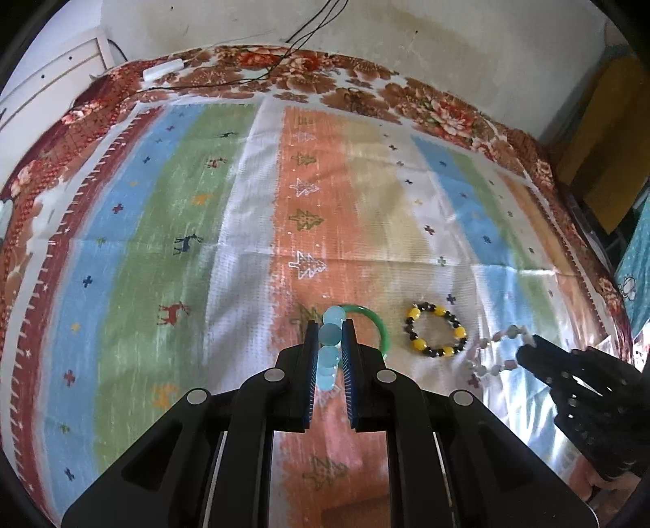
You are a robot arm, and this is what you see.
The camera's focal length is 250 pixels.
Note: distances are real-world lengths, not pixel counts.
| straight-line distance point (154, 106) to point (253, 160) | 37.2 centimeters |
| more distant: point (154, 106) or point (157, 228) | Point (154, 106) |
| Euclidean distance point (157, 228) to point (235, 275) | 12.4 centimeters |
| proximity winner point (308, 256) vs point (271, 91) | Point (308, 256) |
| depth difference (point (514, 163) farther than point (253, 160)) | 37.0 centimeters |
